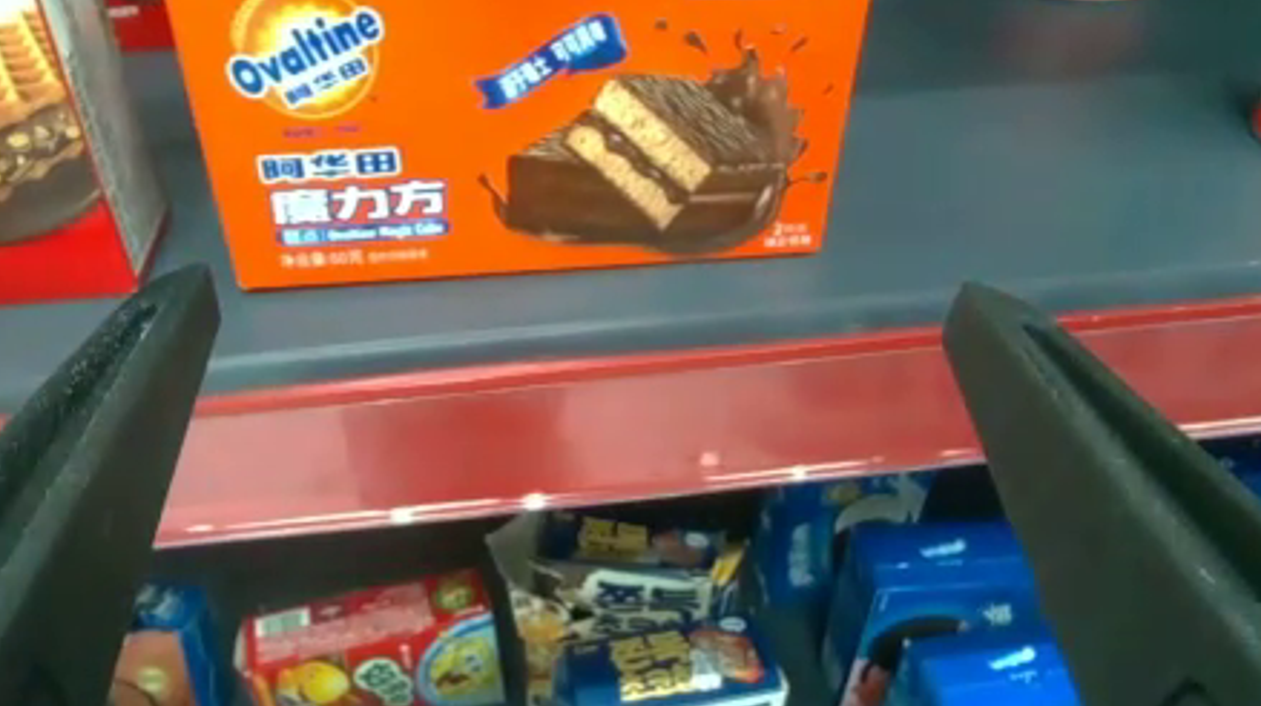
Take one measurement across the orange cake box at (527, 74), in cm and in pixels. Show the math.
Actual span ≈ 17.5 cm
Endpoints: (190, 96), (858, 54)
Span in the image = √((858 - 190)² + (96 - 54)²) = 669 px
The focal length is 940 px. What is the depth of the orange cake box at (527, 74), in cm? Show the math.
Depth = focal length · actual span / span in the image = 940 · 17.5 / 669 = 24.6 cm
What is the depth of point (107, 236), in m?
0.254
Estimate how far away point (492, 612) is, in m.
0.601
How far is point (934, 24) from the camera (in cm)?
41.9
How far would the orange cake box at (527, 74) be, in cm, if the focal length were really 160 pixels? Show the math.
Depth = focal length · actual span / span in the image = 160 · 17.5 / 669 = 4.2 cm
